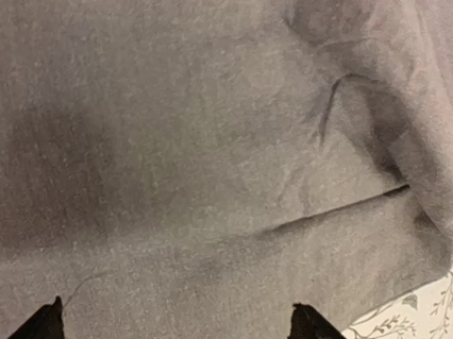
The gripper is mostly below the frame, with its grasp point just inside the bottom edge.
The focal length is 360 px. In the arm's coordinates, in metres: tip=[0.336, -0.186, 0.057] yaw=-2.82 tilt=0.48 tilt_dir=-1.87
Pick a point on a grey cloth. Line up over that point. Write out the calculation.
Grey cloth: pixel (189, 114)
Where the gripper would land: (139, 258)
Error right in the picture ~ 0.023 m
Error up in the picture ~ 0.060 m
Picture right, in the arm's axes = (cos(yaw), sin(yaw)) = (cos(-2.82), sin(-2.82)) = (-0.949, -0.316)
Picture up, in the arm's axes = (-sin(yaw), cos(yaw)) = (0.316, -0.949)
Move = error right * picture right + error up * picture up = 0.023 * (-0.949, -0.316) + 0.060 * (0.316, -0.949) = (-0.003, -0.064) m
New position = tip + move = (0.336, -0.186) + (-0.003, -0.064) = (0.333, -0.250) m
Length of the move = sqrt((-0.003)**2 + (-0.064)**2) = 0.064 m
Lined up already (within 0.02 m)? 0.064 >= 0.02, so no
